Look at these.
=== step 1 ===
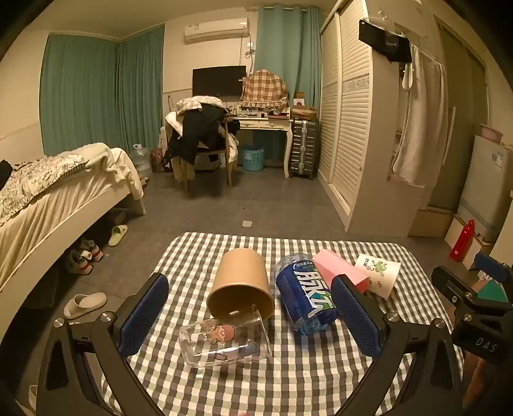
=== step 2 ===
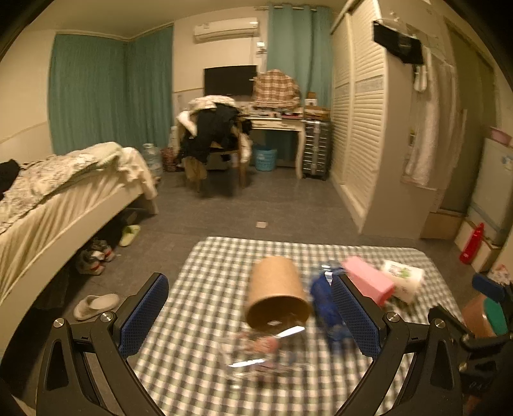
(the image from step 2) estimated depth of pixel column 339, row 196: 72 inches.
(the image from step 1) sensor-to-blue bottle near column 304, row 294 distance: 9 inches.
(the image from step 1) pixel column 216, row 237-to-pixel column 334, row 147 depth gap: 50 inches.
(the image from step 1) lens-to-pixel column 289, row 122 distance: 78 inches.
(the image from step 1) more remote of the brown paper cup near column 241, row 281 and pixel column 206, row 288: Pixel column 206, row 288.
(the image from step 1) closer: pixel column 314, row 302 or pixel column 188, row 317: Pixel column 314, row 302.
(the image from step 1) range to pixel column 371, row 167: 41 inches.
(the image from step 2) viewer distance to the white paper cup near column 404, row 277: 10 inches.
